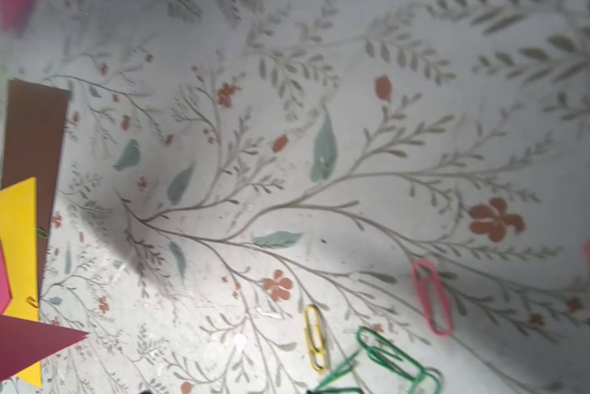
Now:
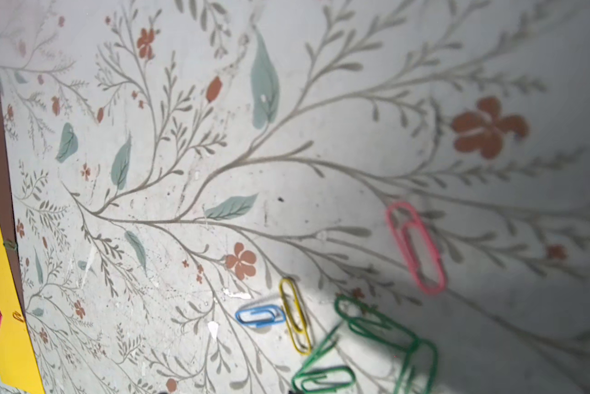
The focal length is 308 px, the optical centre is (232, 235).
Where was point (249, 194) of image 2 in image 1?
[296, 232]
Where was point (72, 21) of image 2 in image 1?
[160, 60]
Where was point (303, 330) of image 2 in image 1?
[321, 352]
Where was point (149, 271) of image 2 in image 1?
[187, 280]
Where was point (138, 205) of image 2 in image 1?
[188, 221]
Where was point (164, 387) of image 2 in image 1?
[178, 389]
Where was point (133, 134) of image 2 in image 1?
[197, 162]
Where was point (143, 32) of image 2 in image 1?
[226, 85]
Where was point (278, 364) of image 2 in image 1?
[296, 380]
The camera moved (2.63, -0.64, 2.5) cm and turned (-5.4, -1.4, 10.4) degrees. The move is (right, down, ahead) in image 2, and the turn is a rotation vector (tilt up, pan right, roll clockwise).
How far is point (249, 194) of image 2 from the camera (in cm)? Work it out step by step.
In image 1: (296, 232)
Lens distortion: small
With the camera's turn undone = (296, 232) rotated by (5.4, 1.4, -10.4) degrees = (300, 191)
Disparity in x = 300 - 249 = 51 px
Pixels from centre = 300 - 232 = 68 px
Depth = (focal length · move right - pixels from centre · move ahead) / disparity = (308 · 2.63 - 68 · 2.5) / 51 = (810.04 - 170) / 51 = 640.04 / 51 = 12.5 cm
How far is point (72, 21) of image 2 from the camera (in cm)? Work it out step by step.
In image 1: (160, 60)
Lens distortion: small, but non-square pixels can throw off triangulation
Depth ≈ 17.7 cm
